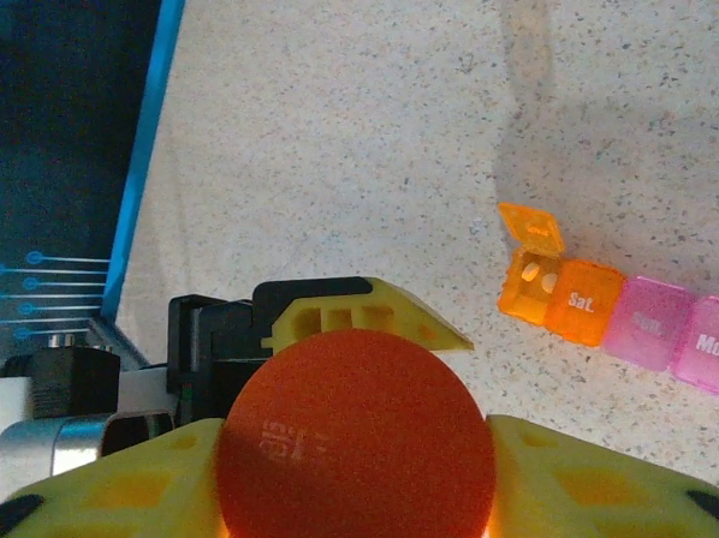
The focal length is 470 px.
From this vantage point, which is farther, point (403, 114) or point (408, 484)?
point (403, 114)

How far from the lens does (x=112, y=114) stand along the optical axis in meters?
0.618

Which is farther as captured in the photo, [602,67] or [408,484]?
[602,67]

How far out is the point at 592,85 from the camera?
0.846ft

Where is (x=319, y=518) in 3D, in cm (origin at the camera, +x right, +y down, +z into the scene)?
(-0.7, 4.0, 7.6)

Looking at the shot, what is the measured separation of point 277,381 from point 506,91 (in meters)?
0.265

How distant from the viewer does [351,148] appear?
0.370 metres

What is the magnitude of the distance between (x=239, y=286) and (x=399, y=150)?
0.693 ft

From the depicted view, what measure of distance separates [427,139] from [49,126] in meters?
0.502

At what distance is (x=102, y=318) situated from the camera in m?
0.689

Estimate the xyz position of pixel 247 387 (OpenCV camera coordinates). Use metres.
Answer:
(-0.020, 0.021, 0.084)

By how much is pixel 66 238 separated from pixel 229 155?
1.028ft

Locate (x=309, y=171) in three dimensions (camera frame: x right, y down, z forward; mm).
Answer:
(-42, -83, 400)

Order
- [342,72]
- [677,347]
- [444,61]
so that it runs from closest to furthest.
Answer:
[677,347]
[444,61]
[342,72]

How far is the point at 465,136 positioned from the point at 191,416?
0.781 ft

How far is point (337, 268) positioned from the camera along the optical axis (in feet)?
1.228

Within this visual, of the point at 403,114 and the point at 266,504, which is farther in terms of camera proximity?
the point at 403,114

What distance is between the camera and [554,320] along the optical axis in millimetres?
243

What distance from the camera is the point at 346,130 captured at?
1.230ft

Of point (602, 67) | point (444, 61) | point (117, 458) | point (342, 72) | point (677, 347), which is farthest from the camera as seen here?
point (342, 72)

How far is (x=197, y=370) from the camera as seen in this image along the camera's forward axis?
6.19 inches

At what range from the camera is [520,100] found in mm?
284

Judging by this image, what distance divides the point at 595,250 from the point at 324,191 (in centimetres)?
21.3
